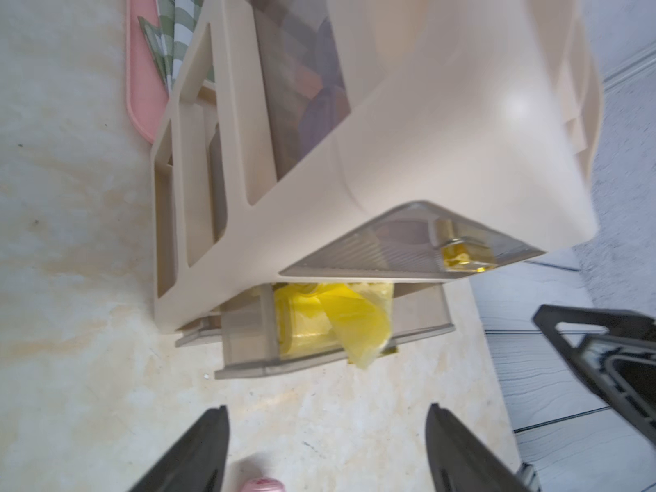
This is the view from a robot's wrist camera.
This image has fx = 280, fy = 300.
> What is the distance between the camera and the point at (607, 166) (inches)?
23.9 in.
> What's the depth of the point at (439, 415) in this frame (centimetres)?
8.5 cm.
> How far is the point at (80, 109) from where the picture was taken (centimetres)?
22.6 cm.
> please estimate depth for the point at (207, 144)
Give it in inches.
7.3 in.
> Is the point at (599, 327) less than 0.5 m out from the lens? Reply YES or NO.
YES.
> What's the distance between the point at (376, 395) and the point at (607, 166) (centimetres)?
67.3 cm.
